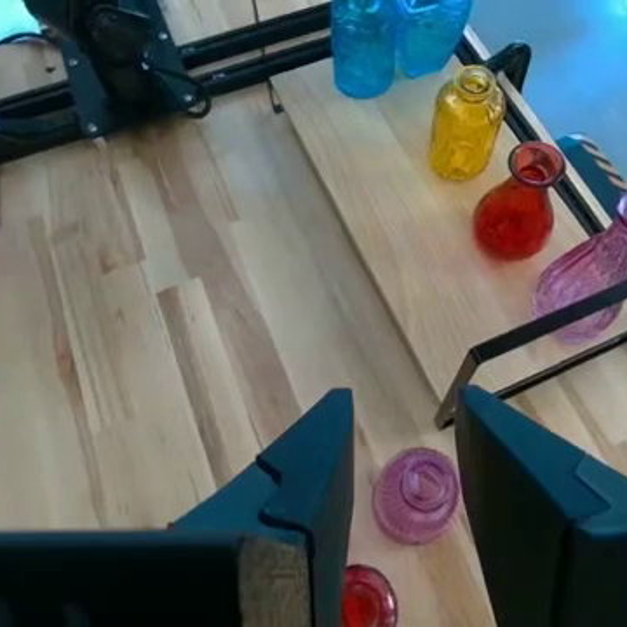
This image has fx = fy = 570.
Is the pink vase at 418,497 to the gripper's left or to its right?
The pink vase at 418,497? right.
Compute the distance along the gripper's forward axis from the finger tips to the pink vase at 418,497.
I'd say 20.0 cm.
